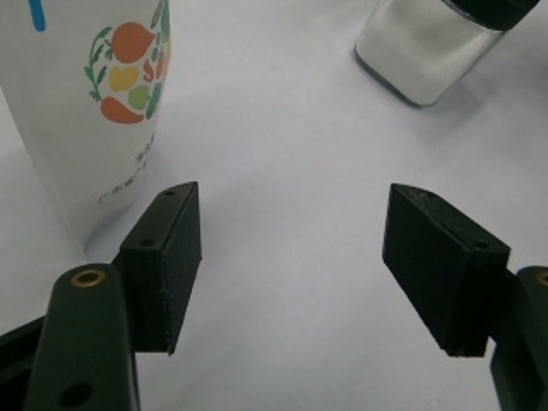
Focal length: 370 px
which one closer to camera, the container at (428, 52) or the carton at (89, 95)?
the carton
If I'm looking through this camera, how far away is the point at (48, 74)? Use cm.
9 cm
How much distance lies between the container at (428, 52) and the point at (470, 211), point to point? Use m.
0.10 m
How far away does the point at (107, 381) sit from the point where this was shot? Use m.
0.05 m
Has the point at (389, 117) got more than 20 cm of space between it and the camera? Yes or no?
yes
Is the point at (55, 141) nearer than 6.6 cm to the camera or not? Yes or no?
no
